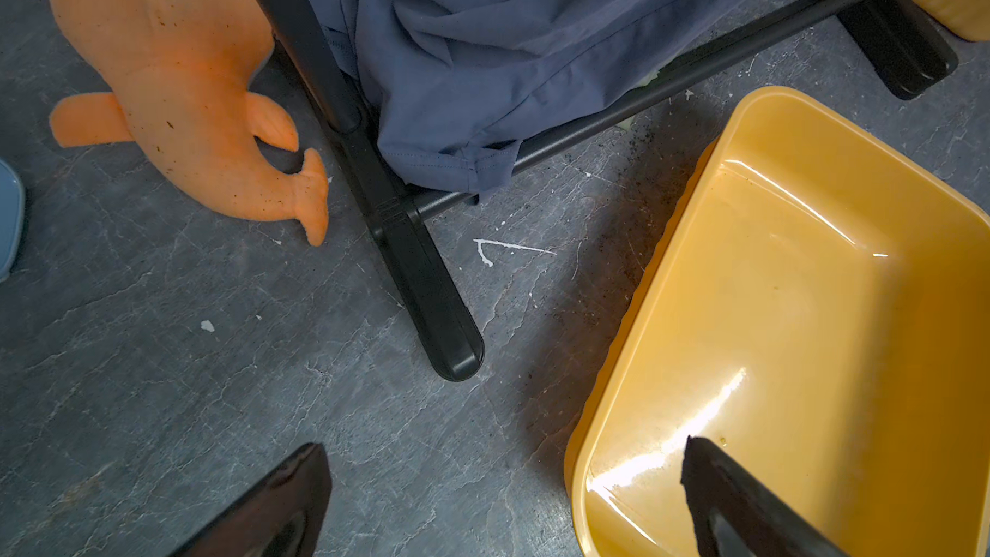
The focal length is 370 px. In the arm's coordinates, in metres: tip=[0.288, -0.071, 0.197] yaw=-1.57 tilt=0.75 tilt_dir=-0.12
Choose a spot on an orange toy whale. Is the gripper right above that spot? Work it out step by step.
Orange toy whale: at (158, 12)
Spot straight below the gripper: (478, 403)
Gap right in the picture ≈ -0.198 m
Gap up in the picture ≈ 0.217 m
Picture right, in the arm's axes = (cos(yaw), sin(yaw)) = (cos(-1.57), sin(-1.57)) = (0.001, -1.000)
Picture up, in the arm's axes = (-sin(yaw), cos(yaw)) = (1.000, 0.001)
Move = gap right × picture right + gap up × picture up = -0.198 × (0.001, -1.000) + 0.217 × (1.000, 0.001) = (0.217, 0.198) m
Goal = tip + move = (0.288, -0.071) + (0.217, 0.198) = (0.505, 0.127) m
Distance to move = √(0.217² + 0.198²) = 0.294 m
Lined up (within 0.02 m)? 0.294 ≥ 0.02, so no
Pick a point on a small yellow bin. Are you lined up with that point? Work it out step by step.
Small yellow bin: at (816, 339)
Spot straight below the gripper: (478, 403)
Gap right in the picture ≈ 0.290 m
Gap up in the picture ≈ 0.043 m
Picture right, in the arm's axes = (cos(yaw), sin(yaw)) = (cos(-1.57), sin(-1.57)) = (0.001, -1.000)
Picture up, in the arm's axes = (-sin(yaw), cos(yaw)) = (1.000, 0.001)
Move = gap right × picture right + gap up × picture up = 0.290 × (0.001, -1.000) + 0.043 × (1.000, 0.001) = (0.043, -0.290) m
Goal = tip + move = (0.288, -0.071) + (0.043, -0.290) = (0.331, -0.361) m
Distance to move = √(0.043² + (-0.290)²) = 0.293 m
Lined up (within 0.02 m)? 0.293 ≥ 0.02, so no
